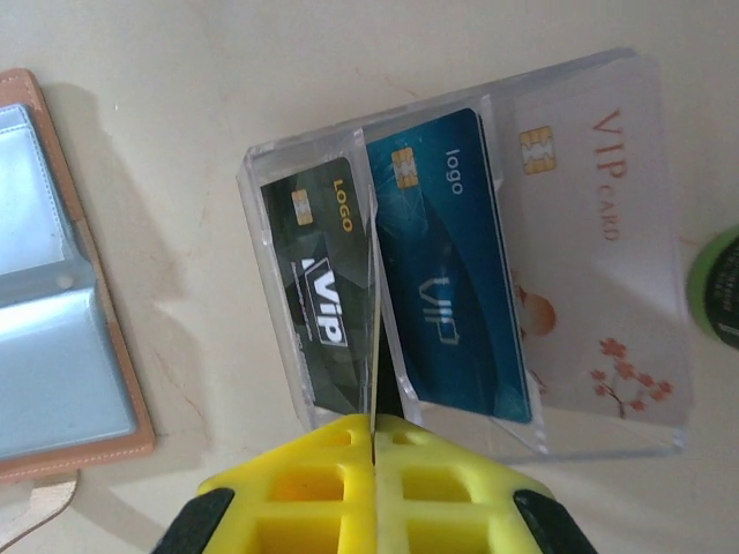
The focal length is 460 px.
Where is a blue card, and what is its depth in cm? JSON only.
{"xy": [446, 289], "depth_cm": 13.2}
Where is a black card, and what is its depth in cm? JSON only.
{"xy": [318, 289], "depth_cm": 15.1}
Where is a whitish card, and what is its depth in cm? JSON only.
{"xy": [601, 255], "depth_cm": 11.5}
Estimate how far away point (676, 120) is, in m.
0.161
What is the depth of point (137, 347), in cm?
18.7
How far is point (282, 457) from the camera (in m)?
0.072
